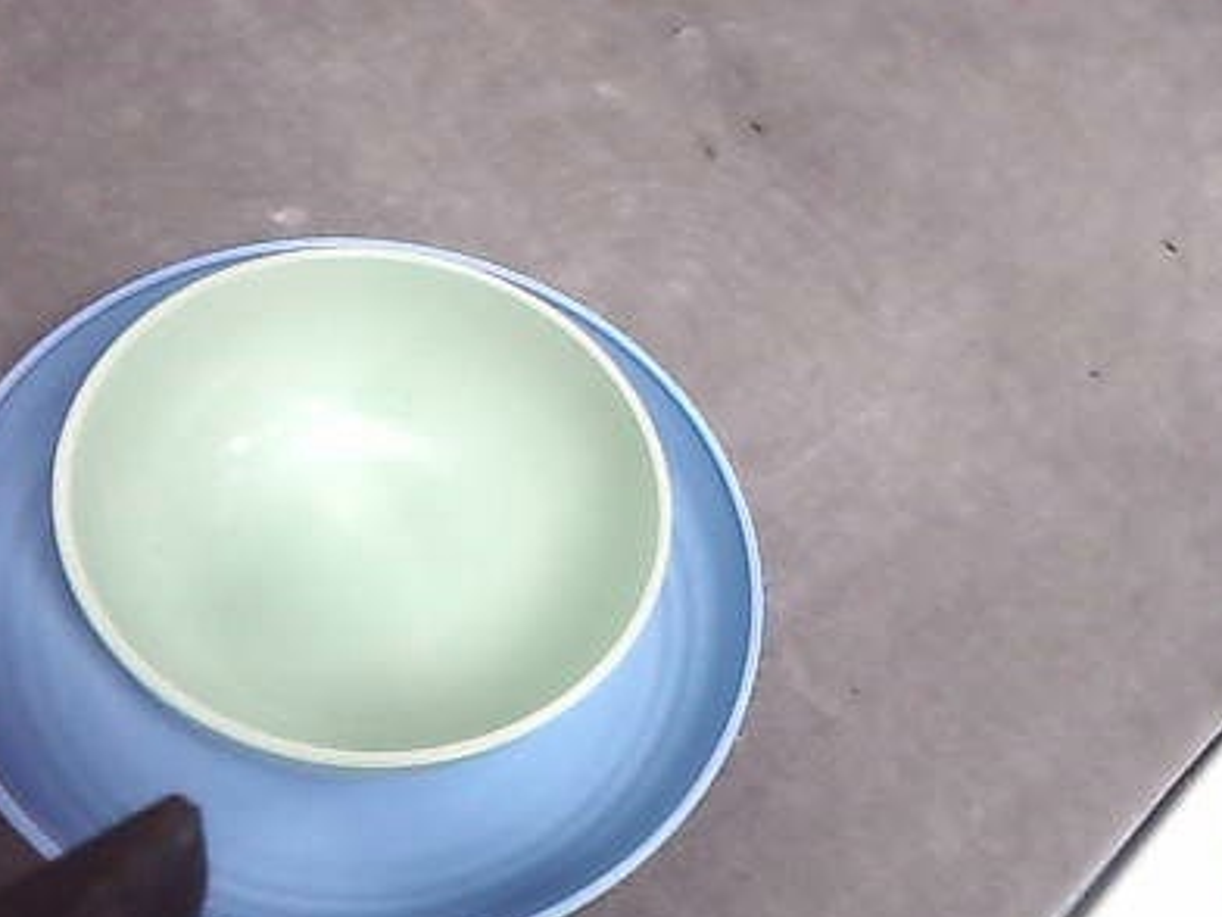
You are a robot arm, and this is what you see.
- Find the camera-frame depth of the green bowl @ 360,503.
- Around 38.1cm
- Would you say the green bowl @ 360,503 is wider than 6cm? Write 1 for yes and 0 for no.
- 1
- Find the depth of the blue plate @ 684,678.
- Around 37.5cm
